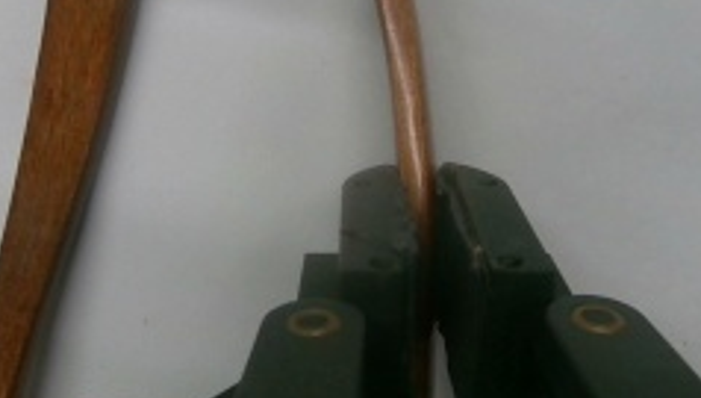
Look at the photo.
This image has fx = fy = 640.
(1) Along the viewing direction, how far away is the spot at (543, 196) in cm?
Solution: I'd say 11.4 centimetres.
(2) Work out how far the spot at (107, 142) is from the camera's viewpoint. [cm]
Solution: Around 12.3 centimetres.
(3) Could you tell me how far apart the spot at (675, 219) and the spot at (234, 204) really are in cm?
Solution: Estimated: 7.9 centimetres.
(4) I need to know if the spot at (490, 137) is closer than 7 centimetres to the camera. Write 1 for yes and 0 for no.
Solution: 0
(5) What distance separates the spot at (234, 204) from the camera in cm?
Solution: I'd say 12.0 centimetres.
